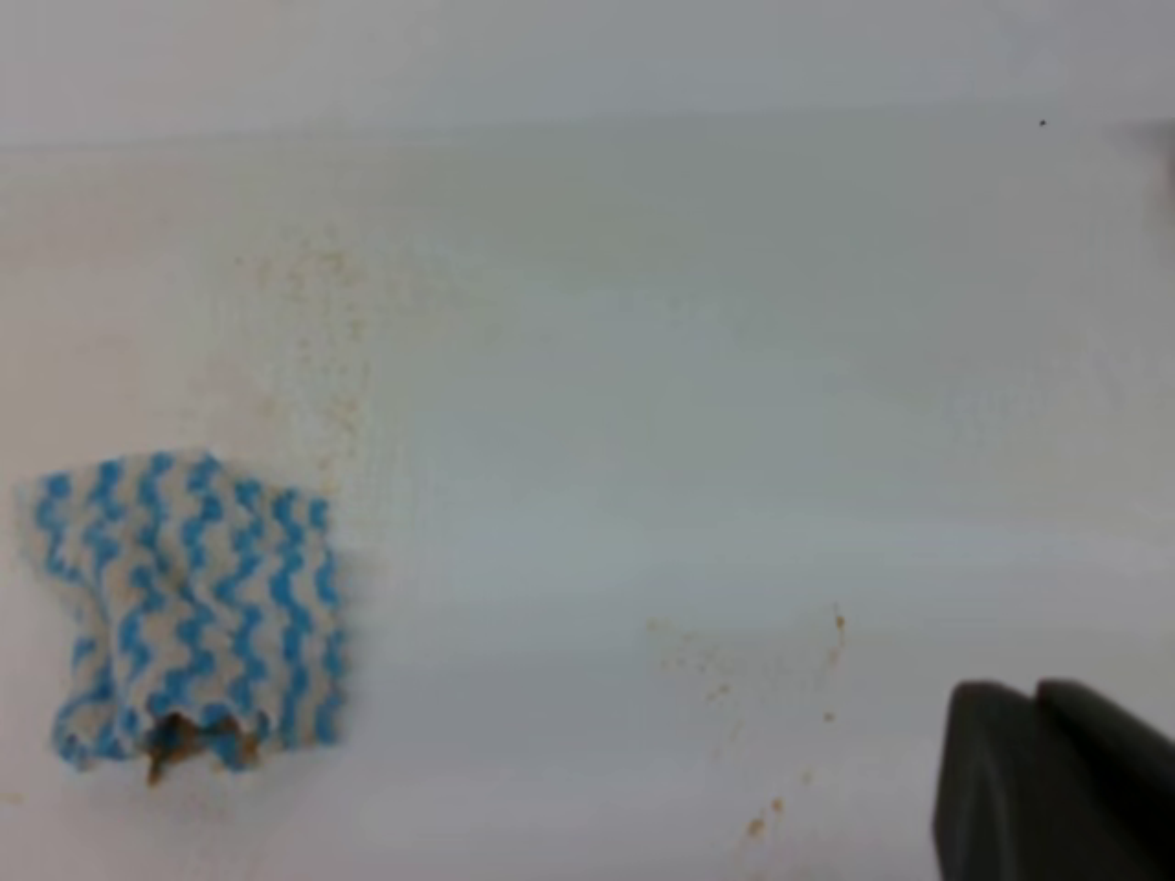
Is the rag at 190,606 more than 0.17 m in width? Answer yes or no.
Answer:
no
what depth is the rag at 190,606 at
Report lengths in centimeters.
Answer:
about 29.2 cm
